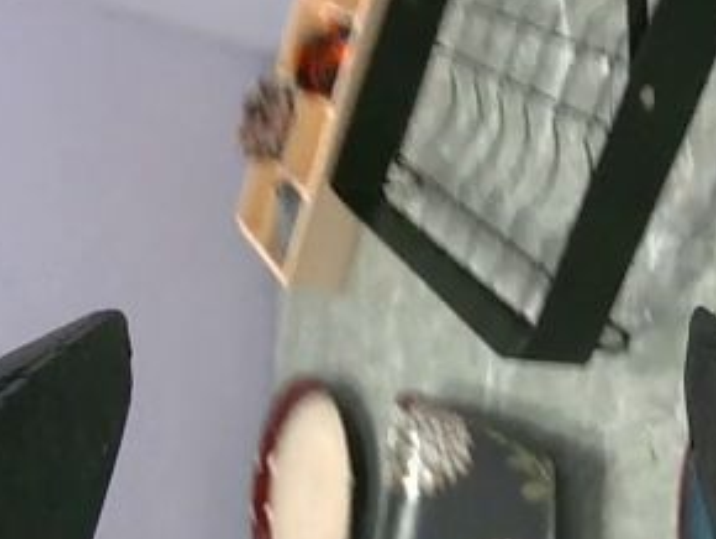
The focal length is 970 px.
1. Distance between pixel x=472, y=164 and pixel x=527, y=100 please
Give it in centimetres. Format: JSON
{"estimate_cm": 7.3}
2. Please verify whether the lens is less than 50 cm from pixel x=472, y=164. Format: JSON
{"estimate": false}
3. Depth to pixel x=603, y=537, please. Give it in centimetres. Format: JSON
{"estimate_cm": 52.2}
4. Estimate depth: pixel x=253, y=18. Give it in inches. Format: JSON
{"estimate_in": 42.1}
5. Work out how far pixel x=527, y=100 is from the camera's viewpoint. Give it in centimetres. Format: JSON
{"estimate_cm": 62.7}
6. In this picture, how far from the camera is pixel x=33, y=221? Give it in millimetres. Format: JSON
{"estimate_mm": 954}
